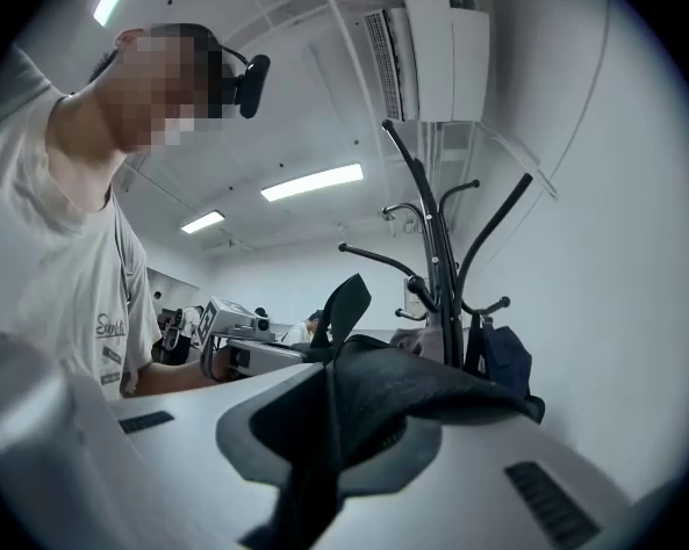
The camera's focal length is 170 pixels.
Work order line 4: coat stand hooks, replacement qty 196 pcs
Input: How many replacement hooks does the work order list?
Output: The work order lists 196 pcs.
Input: What's the z-distance of the black coat rack at (439, 263) from the camera, in m?
Output: 0.29
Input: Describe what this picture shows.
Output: A person in a light T-shirt with a head-mounted device leans in at the left of a white room, with a black coat stand and dark fabric in front of the camera.
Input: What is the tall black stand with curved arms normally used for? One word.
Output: hanging
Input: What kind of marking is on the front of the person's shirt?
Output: dark printed lettering
